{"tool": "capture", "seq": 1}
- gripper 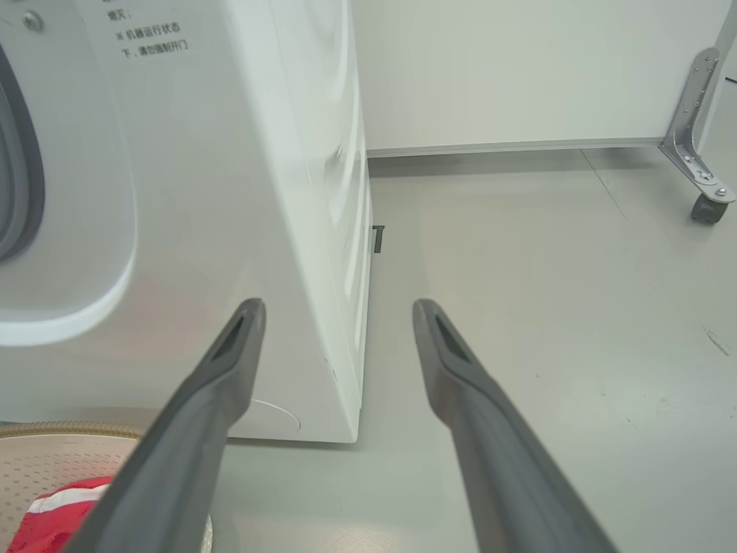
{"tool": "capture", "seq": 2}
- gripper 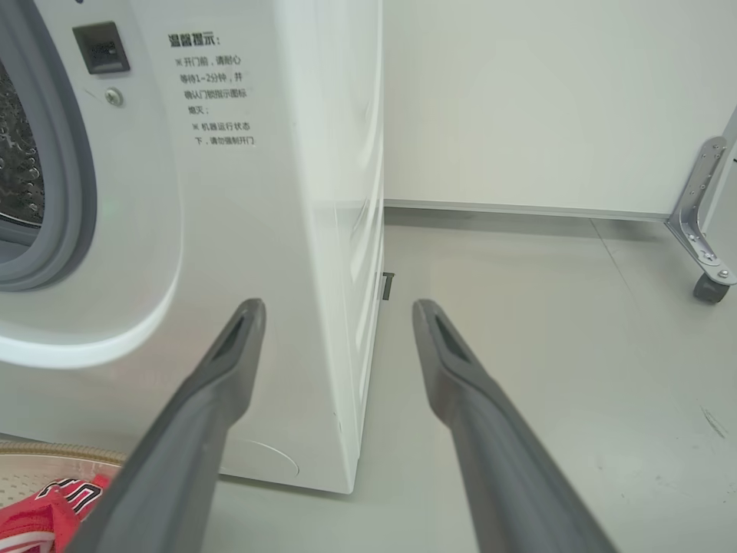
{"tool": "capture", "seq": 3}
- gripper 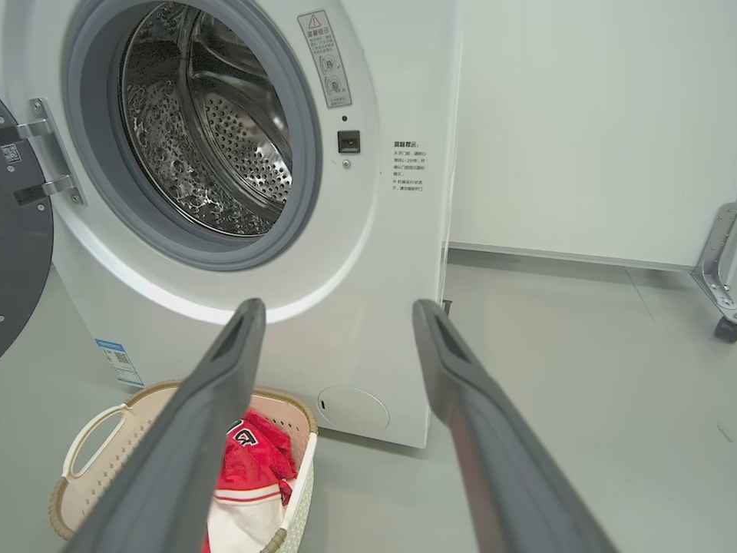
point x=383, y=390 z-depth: 20.3 inches
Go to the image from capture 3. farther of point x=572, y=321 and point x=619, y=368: point x=572, y=321
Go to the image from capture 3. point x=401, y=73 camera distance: 12.1 inches
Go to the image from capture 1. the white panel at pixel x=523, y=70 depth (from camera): 27.0 inches
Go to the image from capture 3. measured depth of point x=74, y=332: 33.0 inches
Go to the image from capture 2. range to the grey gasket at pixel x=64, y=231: 8.8 inches
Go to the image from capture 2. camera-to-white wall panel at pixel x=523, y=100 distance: 27.0 inches
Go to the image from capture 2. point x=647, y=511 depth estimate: 17.6 inches
